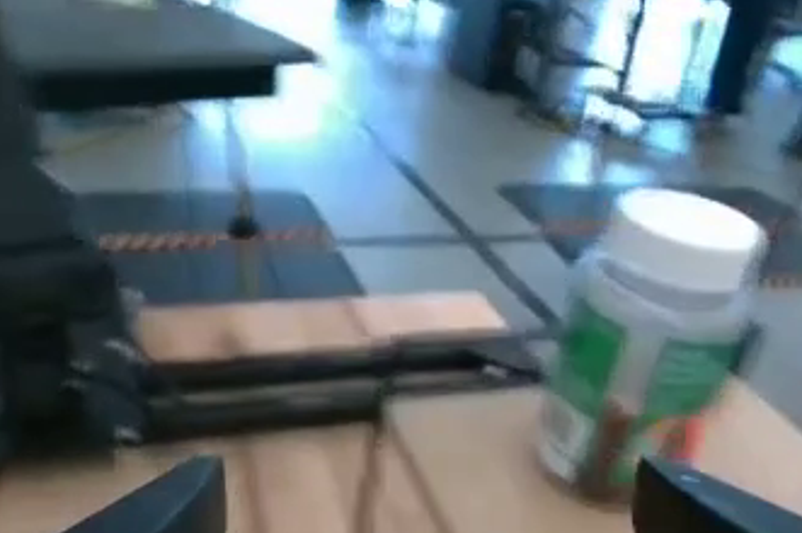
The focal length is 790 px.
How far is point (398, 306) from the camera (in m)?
0.74
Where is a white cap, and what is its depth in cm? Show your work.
Location: (679, 238)
Endpoints: (614, 215), (753, 266)
Size in pixels = sqrt((753 - 614)^2 + (266 - 215)^2) = 148 px
Actual size: about 4.9 cm
Distance = focal length * actual size / size in pixels = 790 * 4.9 / 148 = 26.2 cm
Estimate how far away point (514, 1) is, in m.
4.62
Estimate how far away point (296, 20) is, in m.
5.21
